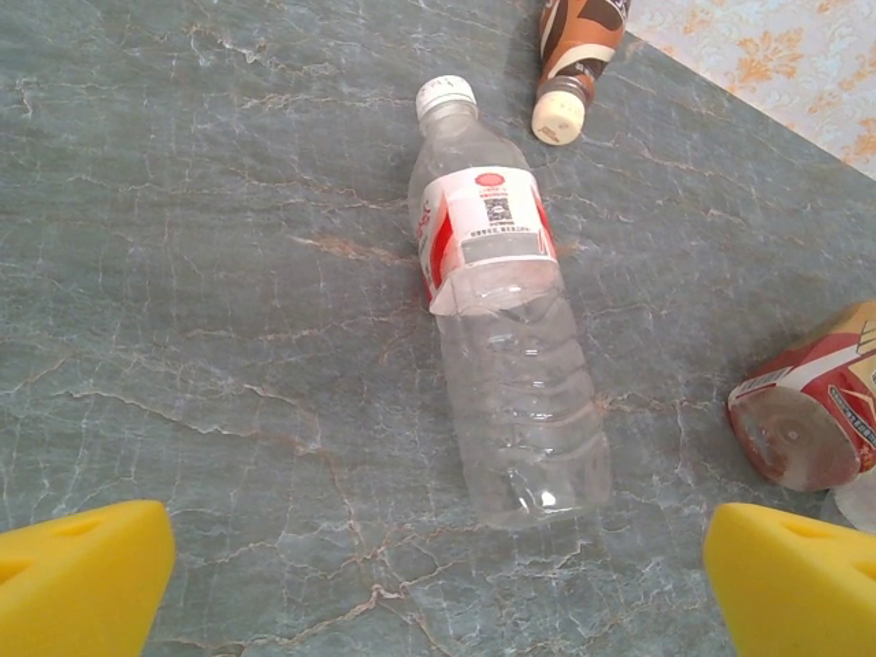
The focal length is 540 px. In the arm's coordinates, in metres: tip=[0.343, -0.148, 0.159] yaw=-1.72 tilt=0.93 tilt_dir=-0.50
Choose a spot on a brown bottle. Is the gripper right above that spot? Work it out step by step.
Brown bottle: pixel (574, 55)
Going straight down, the gripper lands at: (291, 545)
Gap right in the picture ≈ 0.144 m
Gap up in the picture ≈ 0.293 m
Picture right, in the arm's axes = (cos(yaw), sin(yaw)) = (cos(-1.72), sin(-1.72)) = (-0.149, -0.989)
Picture up, in the arm's axes = (-sin(yaw), cos(yaw)) = (0.989, -0.149)
Move = gap right × picture right + gap up × picture up = 0.144 × (-0.149, -0.989) + 0.293 × (0.989, -0.149) = (0.268, -0.186) m
New position = tip + move = (0.343, -0.148) + (0.268, -0.186) = (0.611, -0.334) m
Length of the move = √(0.268² + (-0.186)²) = 0.326 m
Lined up (within 0.02 m)? 0.326 ≥ 0.02, so no
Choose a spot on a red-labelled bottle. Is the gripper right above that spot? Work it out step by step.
Red-labelled bottle: pixel (808, 404)
Going straight down, the gripper lands at: (291, 545)
Gap right in the picture ≈ 0.257 m
Gap up in the picture ≈ 0.069 m
Picture right, in the arm's axes = (cos(yaw), sin(yaw)) = (cos(-1.72), sin(-1.72)) = (-0.149, -0.989)
Picture up, in the arm's axes = (-sin(yaw), cos(yaw)) = (0.989, -0.149)
Move = gap right × picture right + gap up × picture up = 0.257 × (-0.149, -0.989) + 0.069 × (0.989, -0.149) = (0.030, -0.264) m
New position = tip + move = (0.343, -0.148) + (0.030, -0.264) = (0.373, -0.412) m
Length of the move = √(0.030² + (-0.264)²) = 0.266 m
Lined up (within 0.02 m)? 0.266 ≥ 0.02, so no
